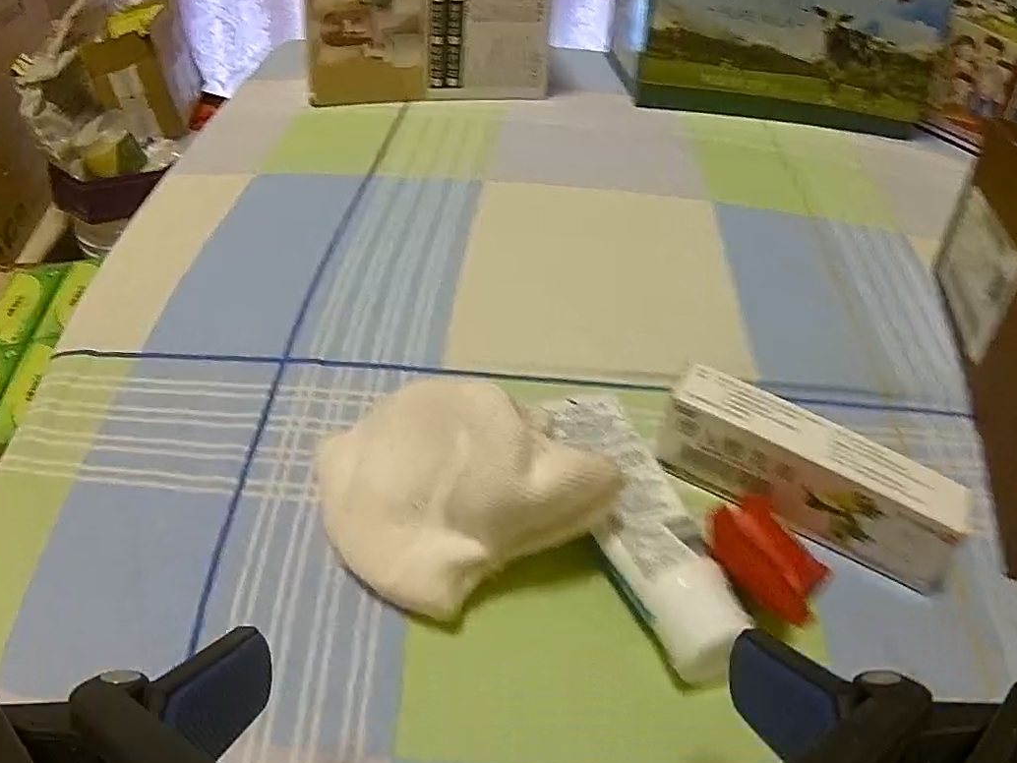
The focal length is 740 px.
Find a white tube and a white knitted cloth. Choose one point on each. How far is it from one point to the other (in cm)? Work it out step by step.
White tube: at (666, 575), depth ≈ 22.7 cm
White knitted cloth: at (448, 486), depth ≈ 22.5 cm
Offset in the image plane ≈ 7.4 cm
Depth offset = 22.7 - 22.5 = 0.2 cm
Straight-line distance = √(offset in the image plane² + depth offset²) = √(7.4² + 0.2²) = 7.4 cm
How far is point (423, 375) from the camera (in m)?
0.316
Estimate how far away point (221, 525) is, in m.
0.258
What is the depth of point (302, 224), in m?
0.386
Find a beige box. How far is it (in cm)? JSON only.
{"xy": [425, 2], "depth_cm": 44.0}
